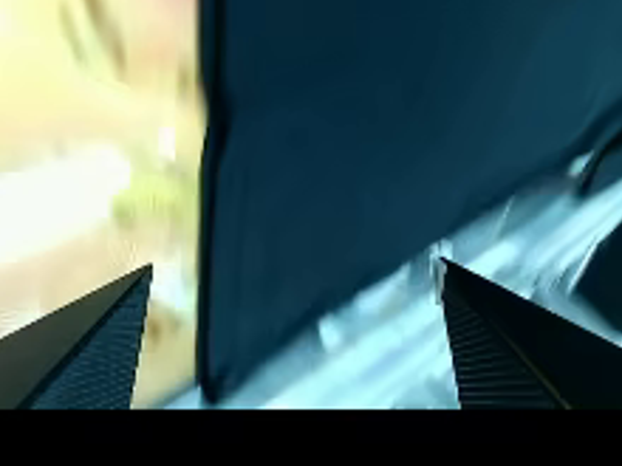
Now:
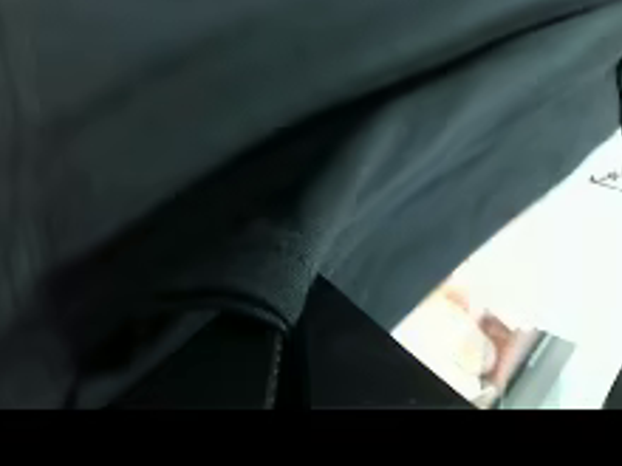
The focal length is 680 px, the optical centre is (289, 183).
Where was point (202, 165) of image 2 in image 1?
out of view
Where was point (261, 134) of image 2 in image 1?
out of view
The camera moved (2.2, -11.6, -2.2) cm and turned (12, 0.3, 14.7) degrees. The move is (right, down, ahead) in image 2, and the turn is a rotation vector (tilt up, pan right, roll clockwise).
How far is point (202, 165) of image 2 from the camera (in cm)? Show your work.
Same point in image 1: out of view, so can't triangulate
Estimated depth ≈ 19.5 cm
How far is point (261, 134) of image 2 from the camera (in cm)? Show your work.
Same point in image 1: out of view, so can't triangulate
Estimated depth ≈ 20.9 cm
